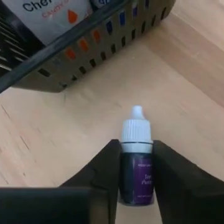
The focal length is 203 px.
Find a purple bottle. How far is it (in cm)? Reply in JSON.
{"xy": [137, 163], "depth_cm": 9.0}
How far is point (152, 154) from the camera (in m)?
0.095
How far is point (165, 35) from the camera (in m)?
0.118
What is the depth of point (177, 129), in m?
0.108
